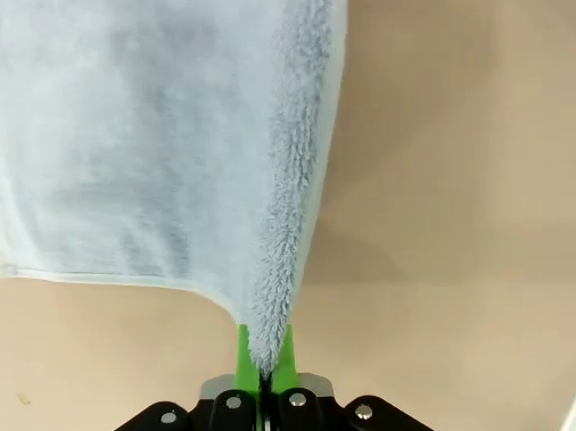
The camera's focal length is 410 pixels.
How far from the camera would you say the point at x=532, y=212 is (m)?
0.204 m.

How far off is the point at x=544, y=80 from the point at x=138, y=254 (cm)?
26.3 cm.

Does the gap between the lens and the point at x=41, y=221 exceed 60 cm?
No.

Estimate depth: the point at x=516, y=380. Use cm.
23.4 cm.

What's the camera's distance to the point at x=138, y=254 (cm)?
25.4 cm.

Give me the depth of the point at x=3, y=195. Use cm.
26.1 cm.

